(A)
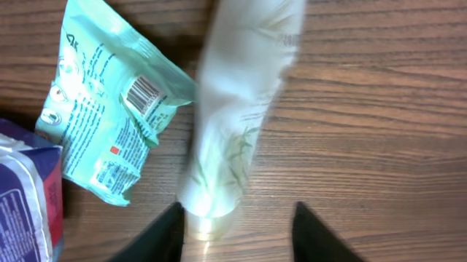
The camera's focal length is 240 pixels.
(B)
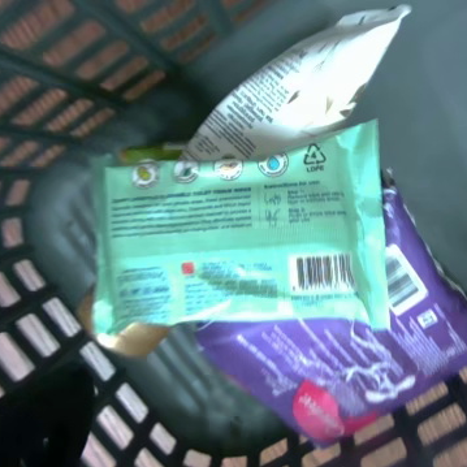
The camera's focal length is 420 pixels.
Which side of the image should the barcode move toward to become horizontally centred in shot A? right
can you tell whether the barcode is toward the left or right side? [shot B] right
